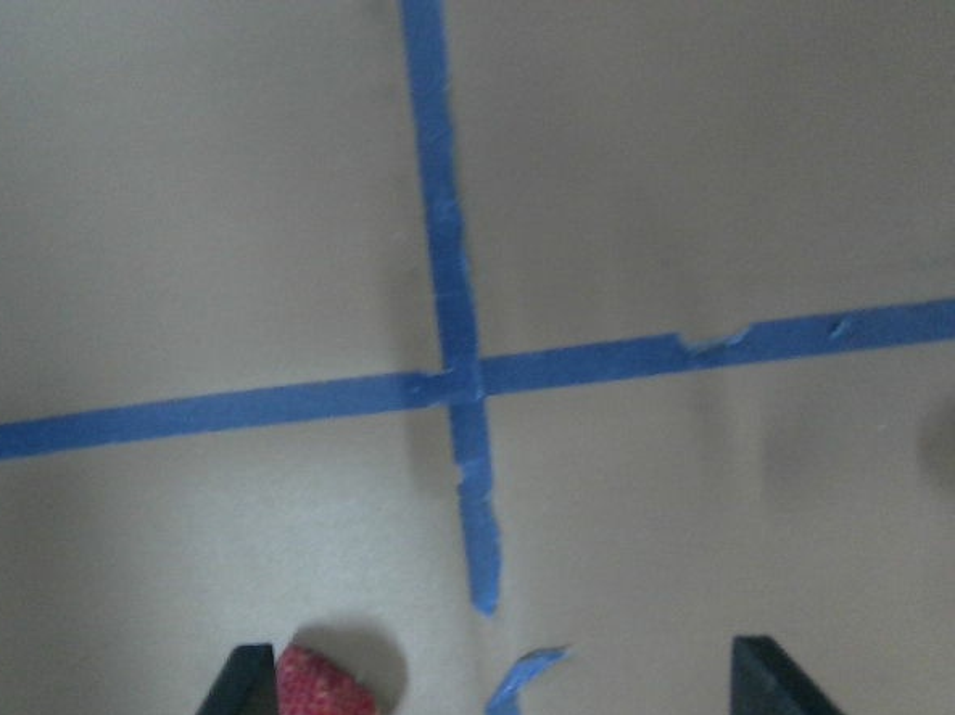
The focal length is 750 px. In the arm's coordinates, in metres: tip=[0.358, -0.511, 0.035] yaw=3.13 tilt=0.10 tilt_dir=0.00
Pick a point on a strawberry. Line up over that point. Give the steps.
Strawberry: pixel (327, 712)
Spot straight below the gripper: (504, 591)
Error right in the picture ≈ -0.043 m
Error up in the picture ≈ -0.023 m
Picture right, in the arm's axes = (cos(yaw), sin(yaw)) = (cos(3.13), sin(3.13)) = (-1.000, 0.012)
Picture up, in the arm's axes = (-sin(yaw), cos(yaw)) = (-0.012, -1.000)
Move = error right × picture right + error up × picture up = -0.043 × (-1.000, 0.012) + (-0.023) × (-0.012, -1.000) = (0.043, 0.022) m
New position = tip + move = (0.358, -0.511) + (0.043, 0.022) = (0.401, -0.489) m
Length of the move = √(0.043² + 0.022²) = 0.048 m
Lined up before moving (within 0.02 m)? 0.048 ≥ 0.02, so no
